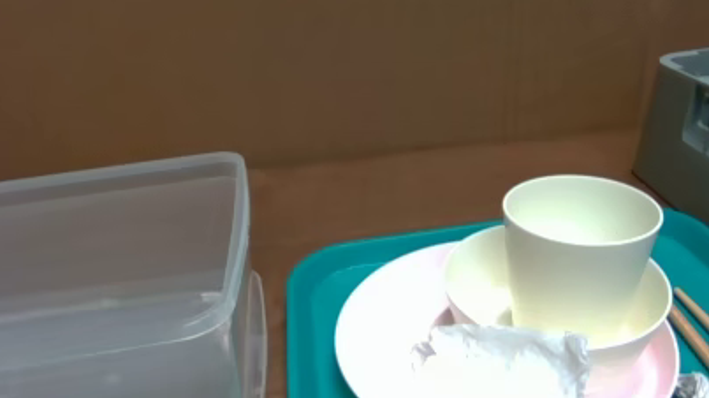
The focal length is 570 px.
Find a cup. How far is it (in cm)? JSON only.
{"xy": [583, 221], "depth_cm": 31.4}
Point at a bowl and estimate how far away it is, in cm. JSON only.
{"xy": [477, 284], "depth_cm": 36.1}
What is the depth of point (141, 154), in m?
0.599
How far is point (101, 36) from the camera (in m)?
0.538
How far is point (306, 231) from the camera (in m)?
0.487
